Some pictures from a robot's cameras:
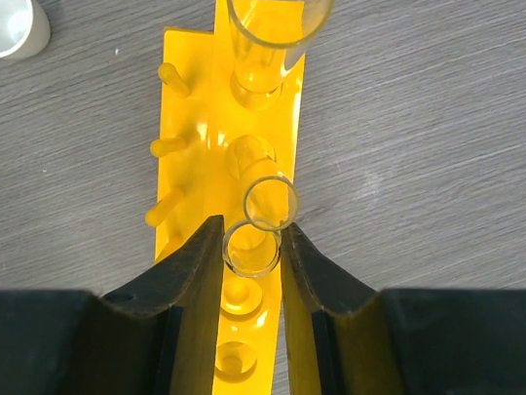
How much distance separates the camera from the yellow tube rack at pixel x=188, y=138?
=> 21.7 cm.
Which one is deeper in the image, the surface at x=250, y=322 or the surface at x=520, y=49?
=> The surface at x=520, y=49.
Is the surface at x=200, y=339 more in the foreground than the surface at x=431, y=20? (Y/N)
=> Y.
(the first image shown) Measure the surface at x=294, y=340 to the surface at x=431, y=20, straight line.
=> 23.3 cm.
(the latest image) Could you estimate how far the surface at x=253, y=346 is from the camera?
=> 17.5 cm.
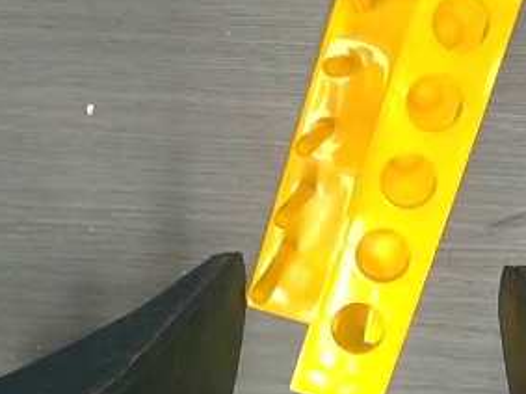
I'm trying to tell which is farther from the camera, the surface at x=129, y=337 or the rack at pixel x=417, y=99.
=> The rack at pixel x=417, y=99.
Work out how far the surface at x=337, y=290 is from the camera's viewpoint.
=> 29.1 cm.
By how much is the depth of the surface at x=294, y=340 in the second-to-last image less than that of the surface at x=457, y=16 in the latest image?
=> 17.0 cm.
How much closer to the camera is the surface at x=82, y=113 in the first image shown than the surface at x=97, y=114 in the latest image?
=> 14.9 cm.
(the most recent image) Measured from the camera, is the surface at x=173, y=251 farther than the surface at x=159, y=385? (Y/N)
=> Y.
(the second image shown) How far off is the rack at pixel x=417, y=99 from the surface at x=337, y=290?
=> 8.2 cm.
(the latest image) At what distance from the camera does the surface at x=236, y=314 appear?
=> 14.5 cm.
